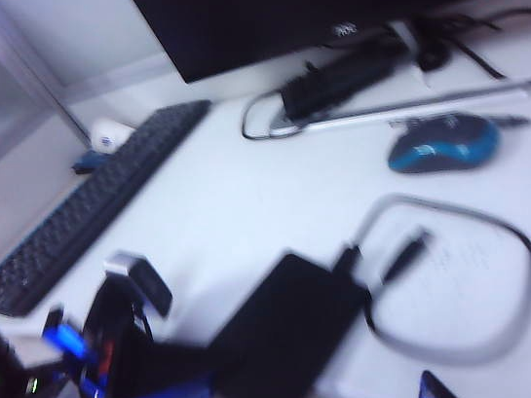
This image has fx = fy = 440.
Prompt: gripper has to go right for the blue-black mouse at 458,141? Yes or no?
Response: Yes.

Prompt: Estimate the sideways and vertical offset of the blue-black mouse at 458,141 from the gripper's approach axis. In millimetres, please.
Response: 140mm to the right, 64mm down.

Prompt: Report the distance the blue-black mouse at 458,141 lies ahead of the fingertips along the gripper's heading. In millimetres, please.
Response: 280mm.

